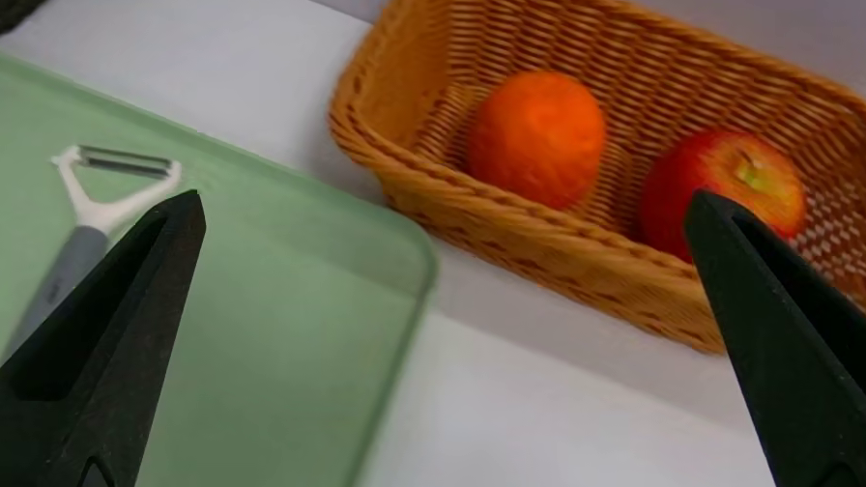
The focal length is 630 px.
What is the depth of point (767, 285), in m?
0.091
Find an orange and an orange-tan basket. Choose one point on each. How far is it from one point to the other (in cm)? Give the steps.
Orange: at (539, 125), depth ≈ 31.9 cm
Orange-tan basket: at (487, 16), depth ≈ 40.5 cm
Offset across the image ≈ 8.7 cm
Depth offset = 40.5 − 31.9 = 8.6 cm
Distance = √(offset across the image² + depth offset²) = √(8.7² + 8.6²) = 12.2 cm
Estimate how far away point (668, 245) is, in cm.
34.3
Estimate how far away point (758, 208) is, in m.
0.315
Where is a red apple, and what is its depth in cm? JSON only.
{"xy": [719, 161], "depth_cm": 32.2}
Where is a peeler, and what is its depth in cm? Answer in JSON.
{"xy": [101, 216], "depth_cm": 32.3}
